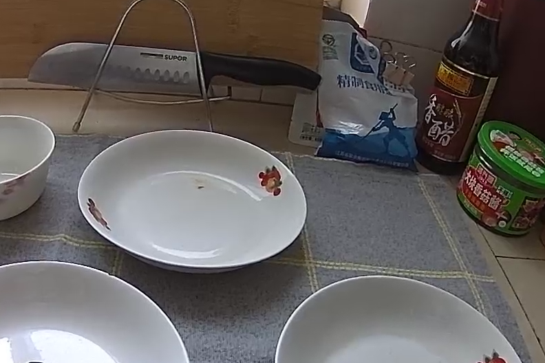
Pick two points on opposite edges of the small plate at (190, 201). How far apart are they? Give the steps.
Actual span ~ 18.2 cm
Edges: (77, 192), (306, 210)
Apparent span = sqrt((306 - 77)**2 + (210 - 192)**2) = 230 px
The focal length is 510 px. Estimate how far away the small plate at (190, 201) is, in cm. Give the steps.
Distance from the camera = focal length * actual span / apparent span = 510 * 18.2 / 230 = 40.4 cm
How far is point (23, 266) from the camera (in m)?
0.321
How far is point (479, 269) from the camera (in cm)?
42.8
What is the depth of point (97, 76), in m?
0.489
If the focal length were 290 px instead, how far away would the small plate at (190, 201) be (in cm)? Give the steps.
Distance from the camera = focal length * actual span / apparent span = 290 * 18.2 / 230 = 22.9 cm
